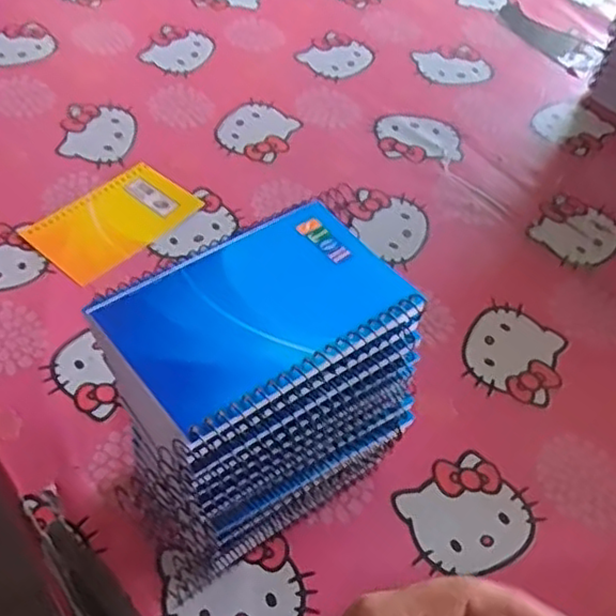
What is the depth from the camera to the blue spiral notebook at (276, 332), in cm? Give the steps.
Edges: (116, 388), (382, 259)
Physical span parallel to the image plane ≈ 13.4 cm
Span in the image = √((382 - 116)² + (388 - 259)²) = 296 px
Focal length ≈ 690 px
Distance = focal length · physical span / span in the image = 690 · 13.4 / 296 = 31.2 cm
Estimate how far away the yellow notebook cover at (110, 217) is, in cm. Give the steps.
Edges: (18, 233), (203, 202)
Physical span parallel to the image plane ≈ 15.3 cm
Span in the image = √((203 - 18)² + (233 - 202)²) = 188 px
Distance = focal length · physical span / span in the image = 690 · 15.3 / 188 = 56.2 cm
